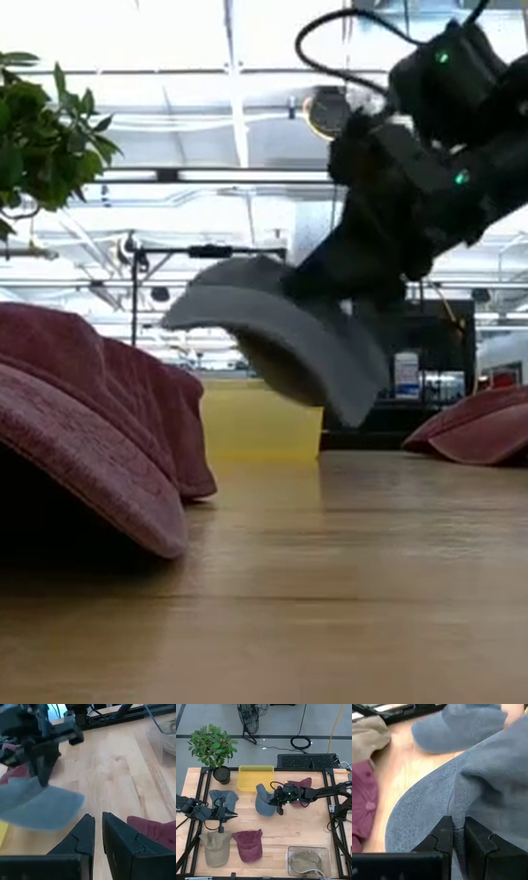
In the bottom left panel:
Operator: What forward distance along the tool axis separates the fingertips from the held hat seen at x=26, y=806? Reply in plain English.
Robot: Roughly 154mm.
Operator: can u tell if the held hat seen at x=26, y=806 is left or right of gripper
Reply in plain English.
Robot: Going by the photo, left.
